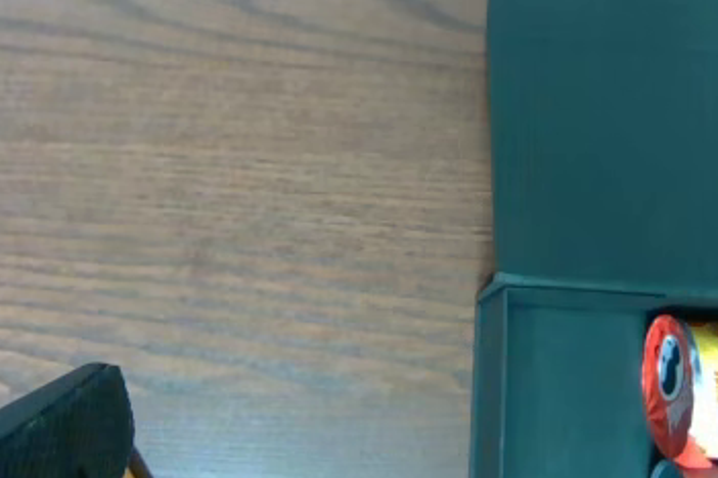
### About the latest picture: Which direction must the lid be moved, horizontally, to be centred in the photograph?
left

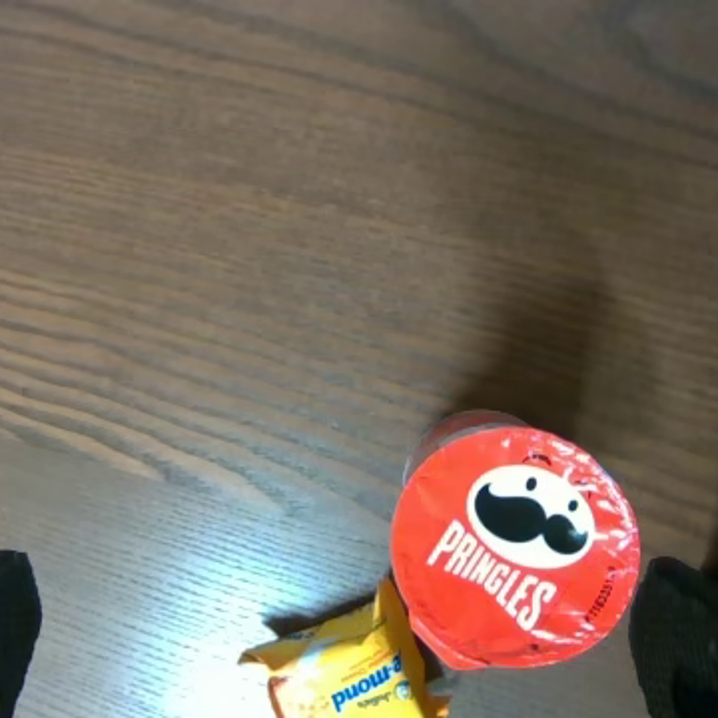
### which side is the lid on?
right

